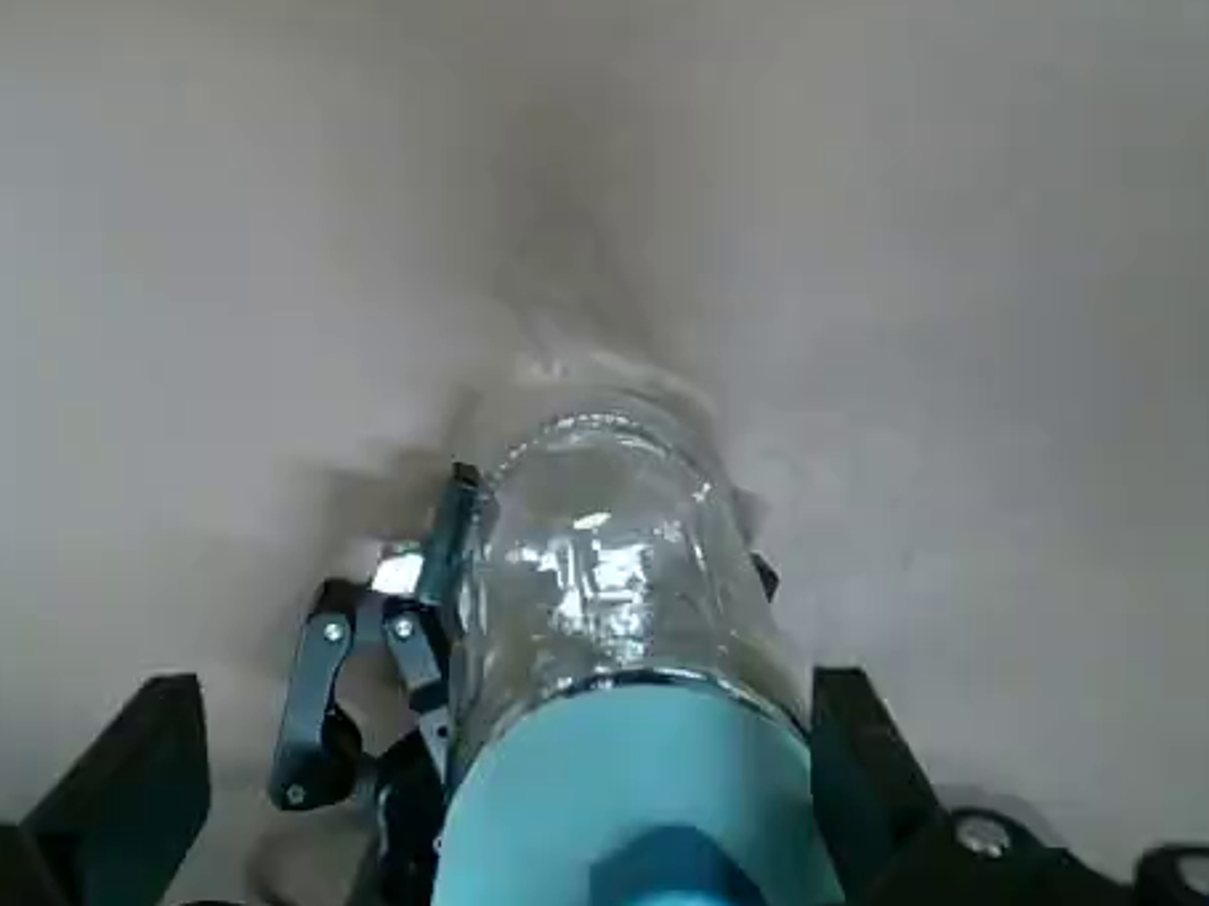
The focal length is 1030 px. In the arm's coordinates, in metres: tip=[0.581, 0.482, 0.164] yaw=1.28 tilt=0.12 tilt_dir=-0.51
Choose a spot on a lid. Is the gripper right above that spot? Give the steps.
Lid: pixel (623, 824)
Spot straight below the gripper: (558, 383)
Gap right in the picture ~ 0.016 m
Gap up in the picture ~ -0.009 m
Picture right, in the arm's axes = (cos(yaw), sin(yaw)) = (cos(1.28), sin(1.28)) = (0.287, 0.958)
Picture up, in the arm's axes = (-sin(yaw), cos(yaw)) = (-0.958, 0.287)
Move = gap right * picture right + gap up * picture up = 0.016 * (0.287, 0.958) + (-0.009) * (-0.958, 0.287) = (0.013, 0.013) m
New position = tip + move = (0.581, 0.482) + (0.013, 0.013) = (0.594, 0.495) m
Distance to move = sqrt(0.013**2 + 0.013**2) = 0.018 m
Lined up (within 0.02 m)? 0.018 < 0.02, so yes
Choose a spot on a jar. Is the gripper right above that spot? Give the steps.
Jar: pixel (596, 569)
Spot straight below the gripper: (558, 383)
Gap right in the picture ~ 0.013 m
Gap up in the picture ~ -0.004 m
Picture right, in the arm's axes = (cos(yaw), sin(yaw)) = (cos(1.28), sin(1.28)) = (0.287, 0.958)
Picture up, in the arm's axes = (-sin(yaw), cos(yaw)) = (-0.958, 0.287)
Move = gap right * picture right + gap up * picture up = 0.013 * (0.287, 0.958) + (-0.004) * (-0.958, 0.287) = (0.008, 0.011) m
New position = tip + move = (0.581, 0.482) + (0.008, 0.011) = (0.589, 0.493) m
Distance to move = sqrt(0.008**2 + 0.011**2) = 0.014 m
Lined up (within 0.02 m)? 0.014 < 0.02, so yes
